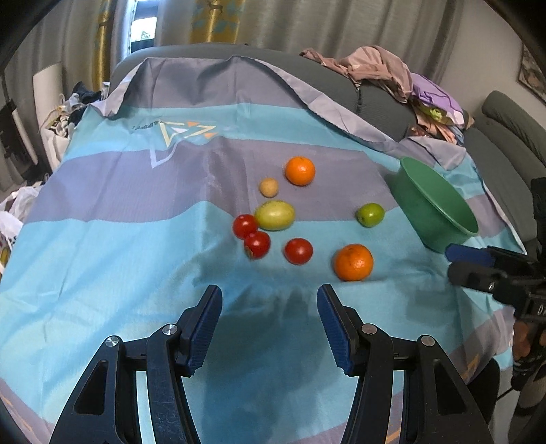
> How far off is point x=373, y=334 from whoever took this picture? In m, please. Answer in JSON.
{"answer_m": 0.070}
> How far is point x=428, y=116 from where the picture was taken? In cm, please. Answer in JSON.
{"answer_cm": 55.6}
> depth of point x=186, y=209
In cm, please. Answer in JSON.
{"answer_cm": 21.6}
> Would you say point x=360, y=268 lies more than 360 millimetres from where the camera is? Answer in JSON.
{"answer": false}
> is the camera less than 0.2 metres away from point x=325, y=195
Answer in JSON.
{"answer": false}
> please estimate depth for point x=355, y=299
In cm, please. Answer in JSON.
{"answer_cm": 17.8}
